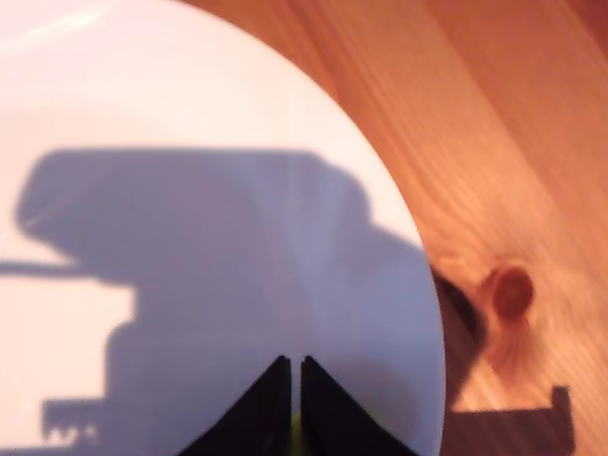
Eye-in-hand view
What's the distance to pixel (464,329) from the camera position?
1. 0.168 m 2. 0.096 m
1.
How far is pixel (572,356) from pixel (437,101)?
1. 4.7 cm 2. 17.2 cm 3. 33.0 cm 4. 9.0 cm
4.
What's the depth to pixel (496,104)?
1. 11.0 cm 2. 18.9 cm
2.
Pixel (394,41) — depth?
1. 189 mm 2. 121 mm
1.
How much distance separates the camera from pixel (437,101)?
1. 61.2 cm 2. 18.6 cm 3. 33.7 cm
2.
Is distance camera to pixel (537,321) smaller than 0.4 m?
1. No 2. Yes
2.
